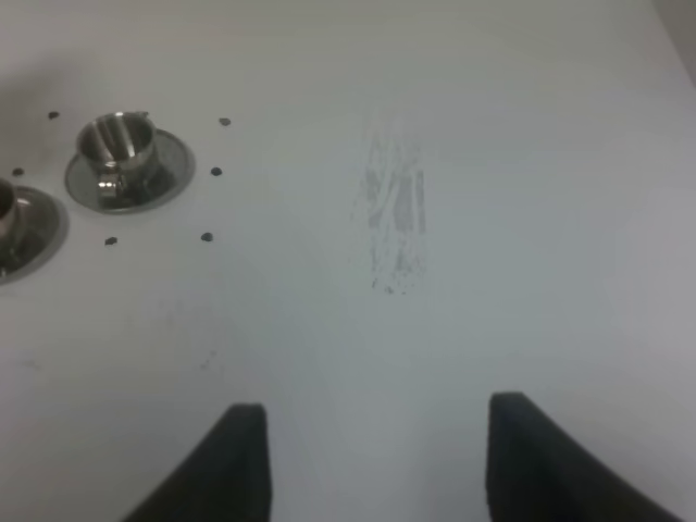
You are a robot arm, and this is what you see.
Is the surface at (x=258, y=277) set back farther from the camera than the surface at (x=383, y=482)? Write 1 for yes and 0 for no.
1
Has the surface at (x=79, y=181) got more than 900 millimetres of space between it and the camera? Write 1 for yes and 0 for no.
0
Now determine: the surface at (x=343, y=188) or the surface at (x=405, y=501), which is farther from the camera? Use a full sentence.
From the camera's viewpoint, the farther of the surface at (x=343, y=188) and the surface at (x=405, y=501) is the surface at (x=343, y=188).
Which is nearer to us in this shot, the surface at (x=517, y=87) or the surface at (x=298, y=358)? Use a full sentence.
Looking at the surface at (x=517, y=87) and the surface at (x=298, y=358), what sits nearer the lens is the surface at (x=298, y=358).
